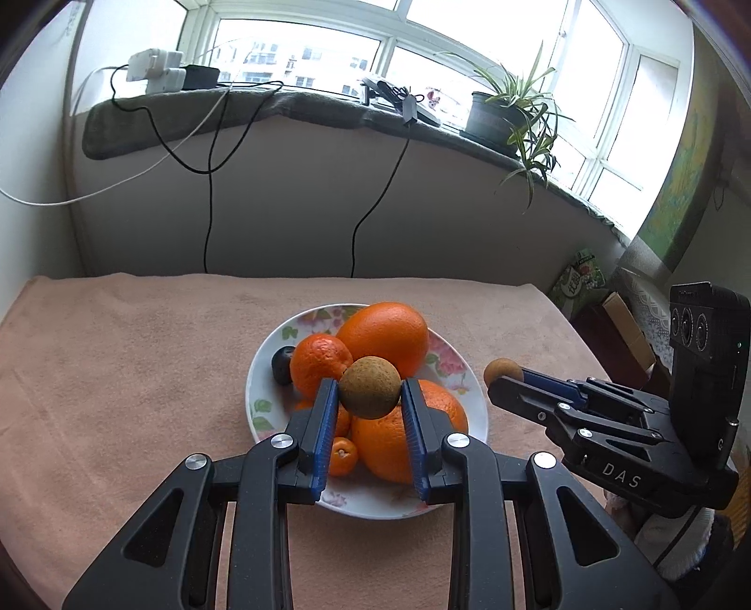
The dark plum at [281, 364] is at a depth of 186 millimeters.
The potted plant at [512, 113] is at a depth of 374 millimeters.
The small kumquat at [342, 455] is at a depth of 146 millimeters.
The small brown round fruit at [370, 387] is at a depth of 112 millimeters.
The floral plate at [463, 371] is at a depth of 236 millimeters.
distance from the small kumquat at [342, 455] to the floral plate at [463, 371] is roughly 134 millimeters
